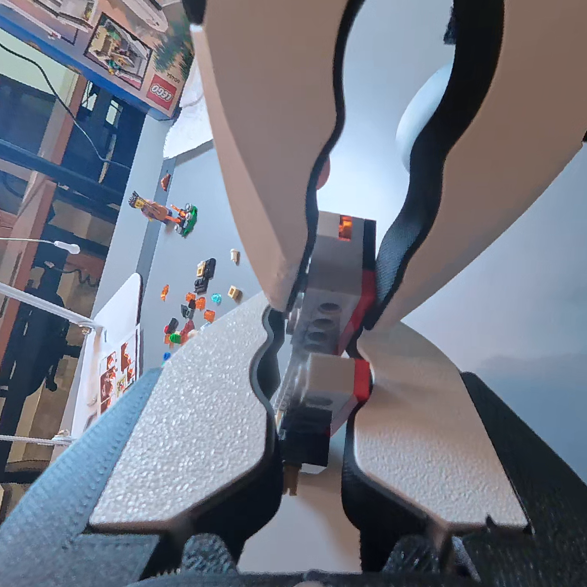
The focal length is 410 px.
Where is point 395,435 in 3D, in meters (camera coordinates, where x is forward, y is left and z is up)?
(0.075, -0.020, -0.028)

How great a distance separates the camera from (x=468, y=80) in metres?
0.076

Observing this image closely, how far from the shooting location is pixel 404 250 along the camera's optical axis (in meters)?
0.084

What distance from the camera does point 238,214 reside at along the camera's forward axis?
0.281ft

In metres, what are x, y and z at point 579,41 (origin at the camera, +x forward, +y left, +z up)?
(0.067, -0.046, 0.040)

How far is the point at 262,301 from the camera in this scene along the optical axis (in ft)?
0.396

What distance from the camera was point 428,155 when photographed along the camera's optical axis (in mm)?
81

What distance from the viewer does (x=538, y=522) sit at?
0.192ft

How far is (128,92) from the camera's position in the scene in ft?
1.786

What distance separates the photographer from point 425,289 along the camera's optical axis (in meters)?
0.091

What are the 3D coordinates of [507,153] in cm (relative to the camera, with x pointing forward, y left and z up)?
(7.4, -3.9, 2.5)

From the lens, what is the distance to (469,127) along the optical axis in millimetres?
72
